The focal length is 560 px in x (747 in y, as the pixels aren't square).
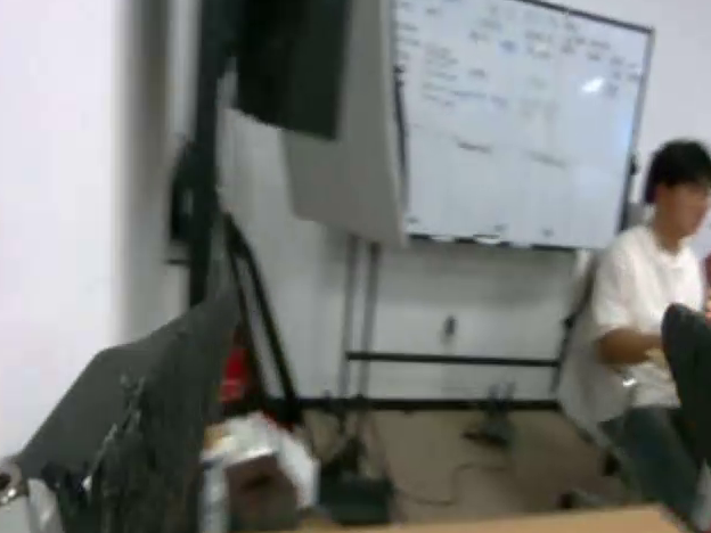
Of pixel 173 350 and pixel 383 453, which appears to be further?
pixel 383 453

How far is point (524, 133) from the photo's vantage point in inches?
117.39

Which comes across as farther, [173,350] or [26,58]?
[26,58]

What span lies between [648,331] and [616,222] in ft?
4.464

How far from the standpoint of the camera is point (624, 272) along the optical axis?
6.809 ft

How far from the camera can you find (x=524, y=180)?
3025 millimetres

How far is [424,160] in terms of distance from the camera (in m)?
2.885

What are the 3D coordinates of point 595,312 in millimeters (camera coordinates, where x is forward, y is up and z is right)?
(2108, -134, 947)

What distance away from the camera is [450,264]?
3.196 metres

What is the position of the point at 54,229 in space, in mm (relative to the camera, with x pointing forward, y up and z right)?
(600, 27, -308)

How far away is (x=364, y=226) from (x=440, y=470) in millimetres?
1362

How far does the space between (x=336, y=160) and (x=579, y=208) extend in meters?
1.903

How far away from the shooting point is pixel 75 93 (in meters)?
0.585

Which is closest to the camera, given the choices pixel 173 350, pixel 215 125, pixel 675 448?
pixel 173 350

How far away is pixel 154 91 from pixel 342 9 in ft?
1.132

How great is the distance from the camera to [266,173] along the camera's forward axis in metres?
2.840

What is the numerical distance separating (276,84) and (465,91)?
2.380 meters

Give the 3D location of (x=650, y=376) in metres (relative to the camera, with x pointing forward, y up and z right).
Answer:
(1.862, -0.289, 1.044)

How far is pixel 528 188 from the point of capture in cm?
303.9

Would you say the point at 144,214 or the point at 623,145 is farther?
the point at 623,145

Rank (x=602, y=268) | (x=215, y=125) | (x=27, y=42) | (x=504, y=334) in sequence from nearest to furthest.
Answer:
1. (x=27, y=42)
2. (x=215, y=125)
3. (x=602, y=268)
4. (x=504, y=334)

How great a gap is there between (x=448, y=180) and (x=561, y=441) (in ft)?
4.546

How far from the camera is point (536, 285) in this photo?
3.344m
